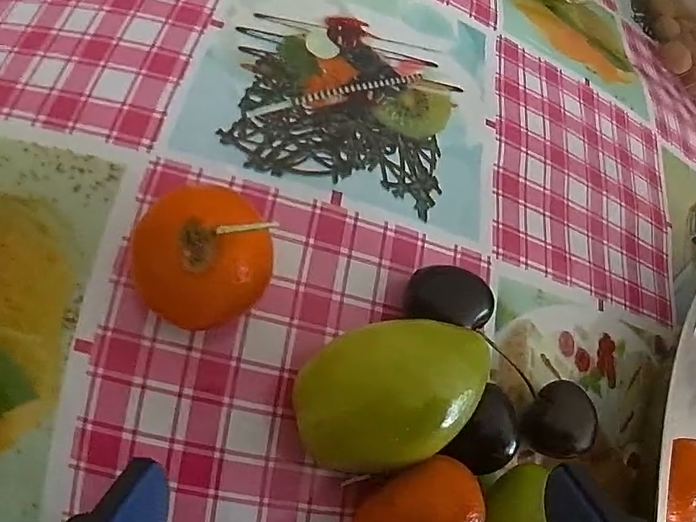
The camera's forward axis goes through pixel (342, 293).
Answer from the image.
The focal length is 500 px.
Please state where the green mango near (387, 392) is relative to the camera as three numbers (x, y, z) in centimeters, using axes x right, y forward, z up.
(0.8, 11.5, -1.7)
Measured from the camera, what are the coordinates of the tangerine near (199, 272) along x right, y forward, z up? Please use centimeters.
(-3.5, 10.7, 1.1)
